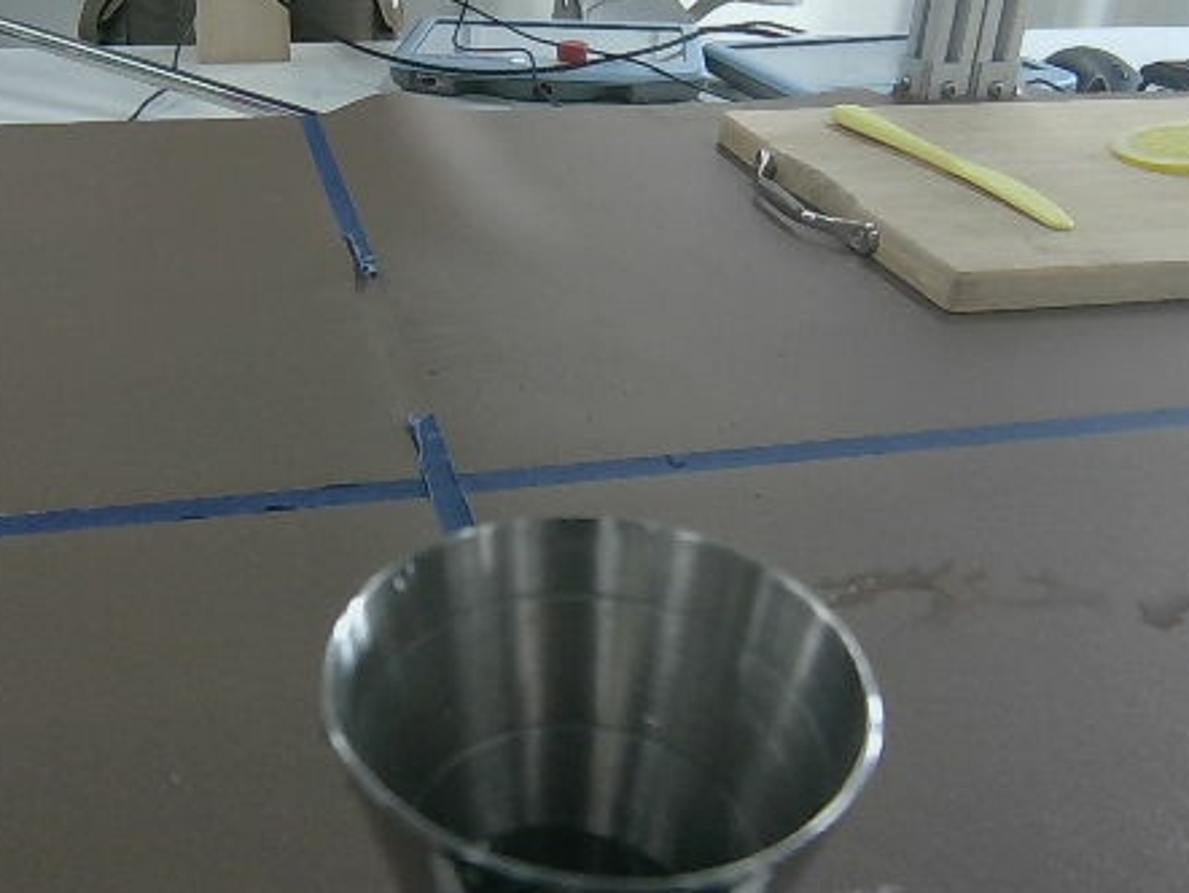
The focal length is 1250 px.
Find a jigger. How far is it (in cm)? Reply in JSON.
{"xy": [603, 711], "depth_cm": 18.1}
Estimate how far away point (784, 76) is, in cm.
114.2
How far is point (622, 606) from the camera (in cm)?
17.9
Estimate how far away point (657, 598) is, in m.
0.178
